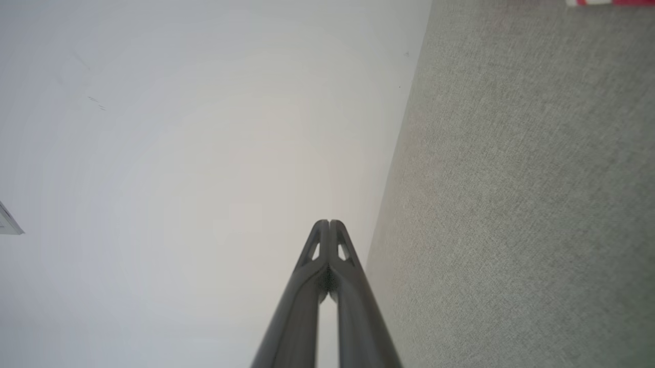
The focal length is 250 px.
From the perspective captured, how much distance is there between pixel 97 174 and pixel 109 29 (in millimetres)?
285

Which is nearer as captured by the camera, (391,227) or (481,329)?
(481,329)

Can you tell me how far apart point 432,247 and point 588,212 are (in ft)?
0.464

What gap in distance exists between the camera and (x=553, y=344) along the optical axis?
0.125 metres

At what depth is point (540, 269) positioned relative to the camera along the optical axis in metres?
0.135

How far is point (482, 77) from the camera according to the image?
18.7 centimetres

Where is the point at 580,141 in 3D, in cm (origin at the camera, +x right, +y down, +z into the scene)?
(12.2, -2.1, 11.6)

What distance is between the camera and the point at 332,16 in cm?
46.0

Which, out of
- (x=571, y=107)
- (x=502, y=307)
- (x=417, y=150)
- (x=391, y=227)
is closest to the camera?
(x=571, y=107)

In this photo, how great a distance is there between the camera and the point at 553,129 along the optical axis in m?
0.130

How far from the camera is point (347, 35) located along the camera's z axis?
18.39 inches

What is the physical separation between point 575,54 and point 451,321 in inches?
8.02

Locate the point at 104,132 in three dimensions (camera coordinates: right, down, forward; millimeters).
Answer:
(-434, -102, 484)

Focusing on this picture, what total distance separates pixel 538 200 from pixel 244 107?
1.554ft

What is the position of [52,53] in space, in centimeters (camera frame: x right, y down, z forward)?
(-48.2, -23.3, 41.7)

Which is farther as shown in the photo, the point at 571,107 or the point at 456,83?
the point at 456,83

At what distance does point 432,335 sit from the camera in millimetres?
239

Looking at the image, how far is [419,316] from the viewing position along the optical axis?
10.40 inches

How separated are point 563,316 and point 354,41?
49.0 centimetres

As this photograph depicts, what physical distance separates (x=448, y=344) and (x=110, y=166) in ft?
2.132

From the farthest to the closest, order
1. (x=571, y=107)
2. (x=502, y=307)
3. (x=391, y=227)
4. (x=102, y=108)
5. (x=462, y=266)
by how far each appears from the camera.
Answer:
(x=102, y=108) > (x=391, y=227) > (x=462, y=266) > (x=502, y=307) > (x=571, y=107)

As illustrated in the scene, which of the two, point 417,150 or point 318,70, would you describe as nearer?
point 417,150

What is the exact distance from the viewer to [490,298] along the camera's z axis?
0.169 meters
